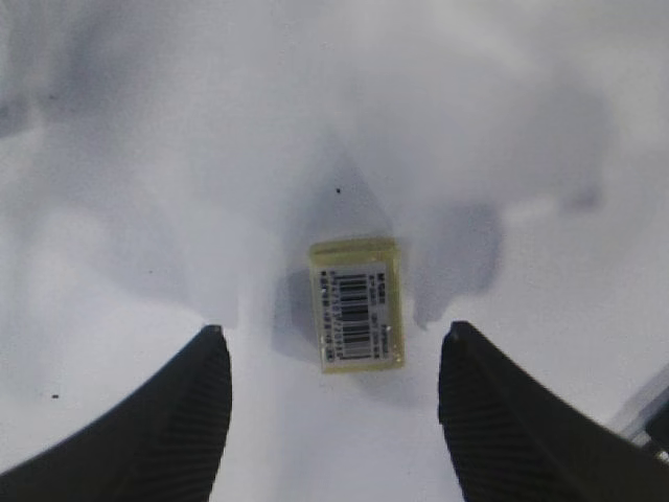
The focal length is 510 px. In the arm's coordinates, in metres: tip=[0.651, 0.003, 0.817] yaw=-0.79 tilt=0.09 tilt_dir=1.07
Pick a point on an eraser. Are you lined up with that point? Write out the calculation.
Eraser: pixel (355, 302)
Where the gripper would land: (331, 324)
Offset right in the picture: about 0.006 m
Offset up in the picture: about 0.006 m
Picture right, in the arm's axes = (cos(yaw), sin(yaw)) = (cos(-0.79), sin(-0.79)) = (0.704, -0.710)
Picture up, in the arm's axes = (-sin(yaw), cos(yaw)) = (0.710, 0.704)
Move = offset right * picture right + offset up * picture up = 0.006 * (0.704, -0.710) + 0.006 * (0.710, 0.704) = (0.008, 0.000) m
New position = tip + move = (0.651, 0.003) + (0.008, 0.000) = (0.659, 0.003) m
Length of the move = sqrt(0.008^2 + 0.000^2) = 0.008 m
Lined up (within 0.02 m)? 0.008 < 0.02, so yes
